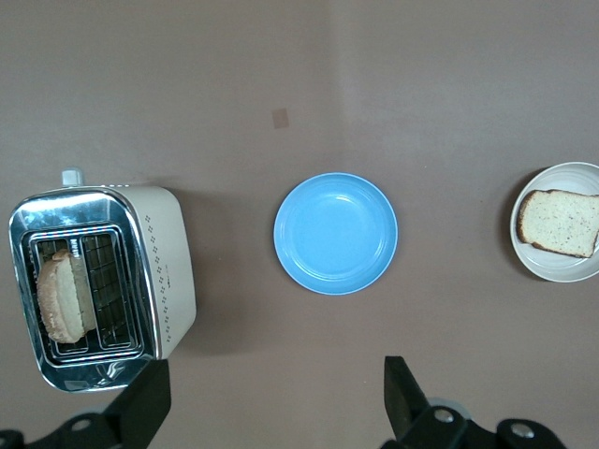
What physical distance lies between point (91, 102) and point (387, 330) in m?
0.62

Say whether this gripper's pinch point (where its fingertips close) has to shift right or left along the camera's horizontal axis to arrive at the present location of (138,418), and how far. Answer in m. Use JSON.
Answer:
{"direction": "left", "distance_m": 0.045}

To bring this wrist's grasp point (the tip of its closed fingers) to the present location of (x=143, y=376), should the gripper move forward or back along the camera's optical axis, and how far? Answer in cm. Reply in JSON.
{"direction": "back", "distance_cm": 3.2}

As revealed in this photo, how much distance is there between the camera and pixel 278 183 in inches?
23.35

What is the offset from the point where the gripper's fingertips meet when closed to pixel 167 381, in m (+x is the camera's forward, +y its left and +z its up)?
(-0.018, 0.045, 0.000)

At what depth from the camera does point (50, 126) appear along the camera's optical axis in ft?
1.89

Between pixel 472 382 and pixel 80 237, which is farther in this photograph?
pixel 472 382

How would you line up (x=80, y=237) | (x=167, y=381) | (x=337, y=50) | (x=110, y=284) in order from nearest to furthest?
(x=167, y=381) < (x=80, y=237) < (x=110, y=284) < (x=337, y=50)

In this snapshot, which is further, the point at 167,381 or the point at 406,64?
the point at 406,64

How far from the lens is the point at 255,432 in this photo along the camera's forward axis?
648mm

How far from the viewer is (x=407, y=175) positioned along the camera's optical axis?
59.5cm

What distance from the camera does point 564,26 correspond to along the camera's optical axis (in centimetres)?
57.1

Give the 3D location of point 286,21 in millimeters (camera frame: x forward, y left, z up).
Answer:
(562, 25, 324)

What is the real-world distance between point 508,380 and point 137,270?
2.111ft

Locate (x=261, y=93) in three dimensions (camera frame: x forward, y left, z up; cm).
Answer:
(57.5, 6.5, 21.5)

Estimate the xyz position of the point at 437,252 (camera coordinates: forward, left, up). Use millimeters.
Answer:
(612, -228, -40)

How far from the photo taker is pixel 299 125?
582 mm

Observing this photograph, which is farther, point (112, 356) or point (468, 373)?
point (468, 373)

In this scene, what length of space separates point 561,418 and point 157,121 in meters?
0.87

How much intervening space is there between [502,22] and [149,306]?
0.67m

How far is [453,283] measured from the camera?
61.9cm

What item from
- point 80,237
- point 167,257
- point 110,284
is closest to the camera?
point 80,237

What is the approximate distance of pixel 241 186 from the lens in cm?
59.2

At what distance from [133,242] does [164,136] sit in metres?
0.23

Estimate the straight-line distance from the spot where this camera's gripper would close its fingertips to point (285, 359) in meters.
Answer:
0.50

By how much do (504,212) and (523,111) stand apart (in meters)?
0.17

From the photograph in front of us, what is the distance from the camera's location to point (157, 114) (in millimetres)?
576
